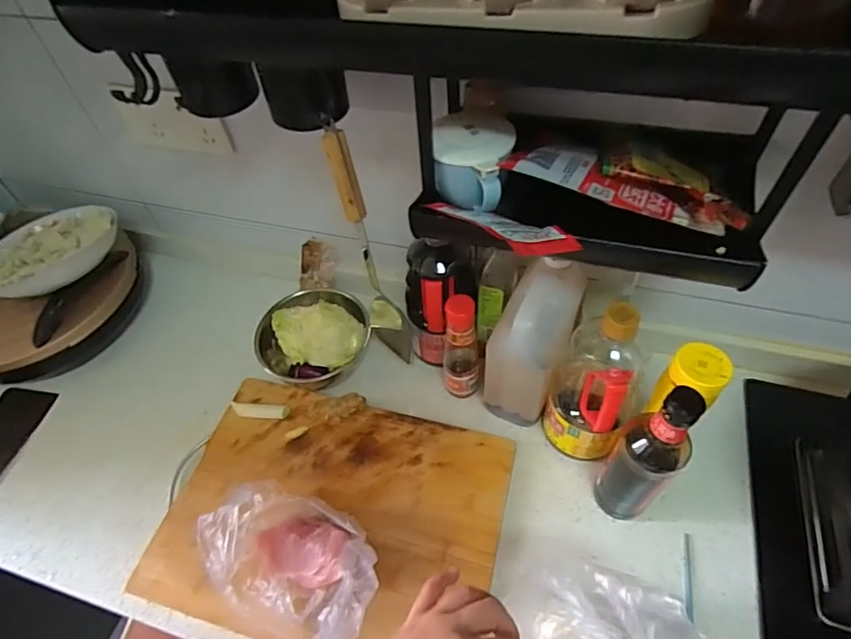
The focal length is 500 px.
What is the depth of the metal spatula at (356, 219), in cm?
56.4
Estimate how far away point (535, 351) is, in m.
0.60
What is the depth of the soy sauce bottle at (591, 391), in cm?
58.8
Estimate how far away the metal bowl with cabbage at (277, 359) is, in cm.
73.8
